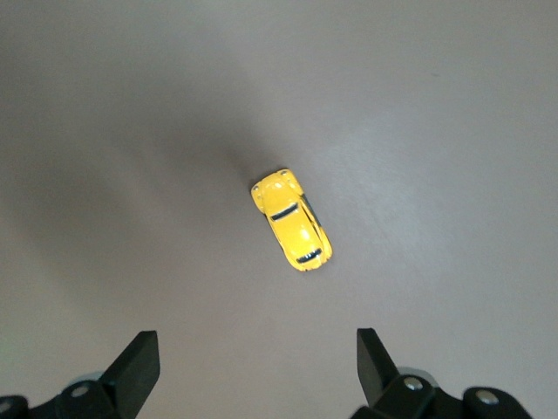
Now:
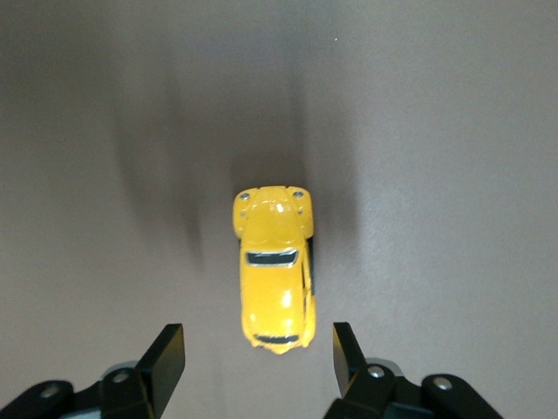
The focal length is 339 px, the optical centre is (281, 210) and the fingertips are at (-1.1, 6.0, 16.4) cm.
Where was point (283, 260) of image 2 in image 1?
[291, 210]
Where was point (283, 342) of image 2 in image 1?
[314, 256]
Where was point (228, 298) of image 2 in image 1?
[273, 248]
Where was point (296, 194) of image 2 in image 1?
[282, 173]
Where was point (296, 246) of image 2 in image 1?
[295, 200]
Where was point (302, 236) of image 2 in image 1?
[296, 194]
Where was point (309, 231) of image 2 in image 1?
[299, 190]
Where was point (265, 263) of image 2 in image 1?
[282, 216]
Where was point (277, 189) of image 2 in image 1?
[271, 176]
